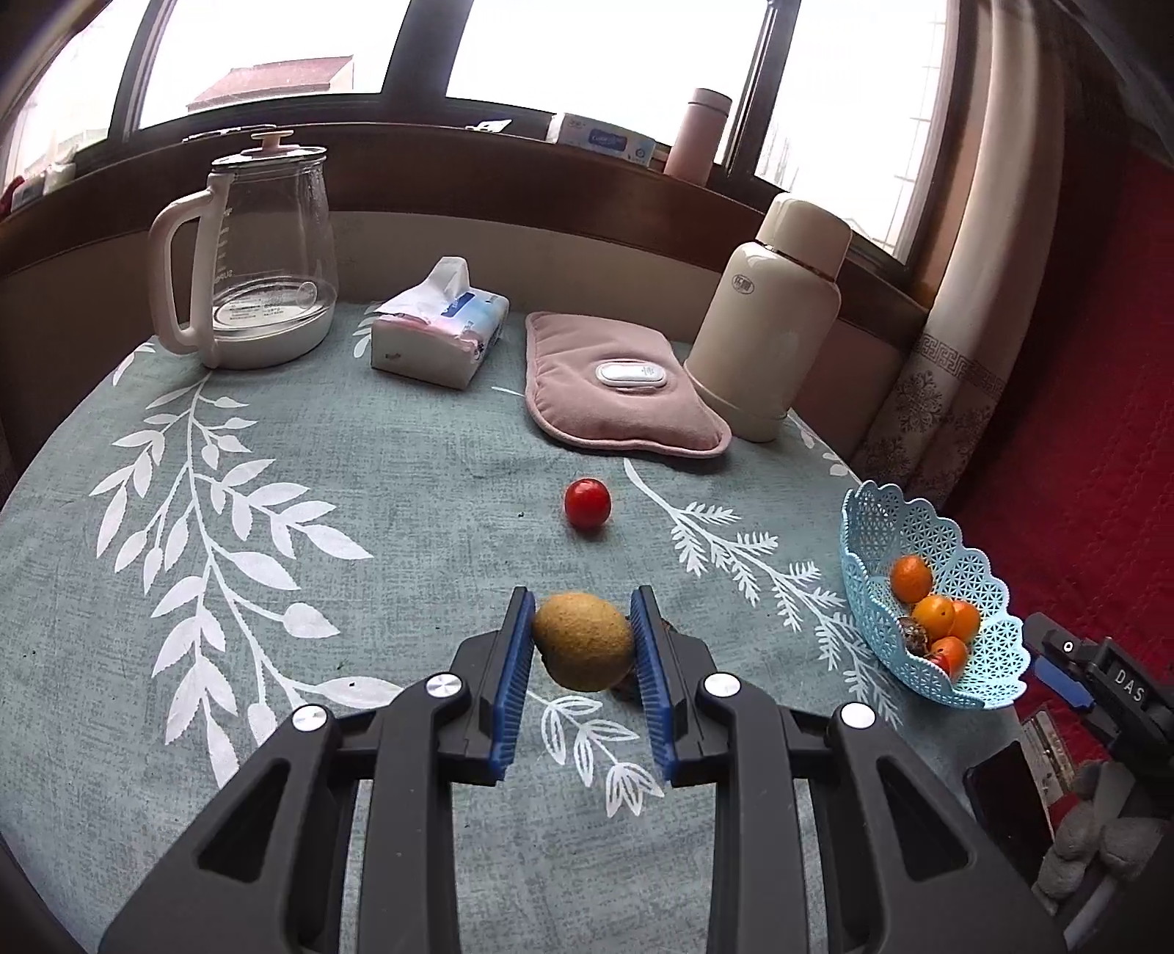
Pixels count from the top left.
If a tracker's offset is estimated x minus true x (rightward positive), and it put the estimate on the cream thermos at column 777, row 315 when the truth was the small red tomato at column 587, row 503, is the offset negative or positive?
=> positive
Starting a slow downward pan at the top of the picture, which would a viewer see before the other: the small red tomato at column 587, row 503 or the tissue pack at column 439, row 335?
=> the tissue pack
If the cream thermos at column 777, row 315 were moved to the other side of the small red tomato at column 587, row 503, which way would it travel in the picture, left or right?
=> left
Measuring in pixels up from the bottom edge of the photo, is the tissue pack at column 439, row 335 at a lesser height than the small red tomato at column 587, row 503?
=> no
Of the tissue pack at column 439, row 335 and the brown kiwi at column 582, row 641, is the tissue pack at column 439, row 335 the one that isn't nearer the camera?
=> yes
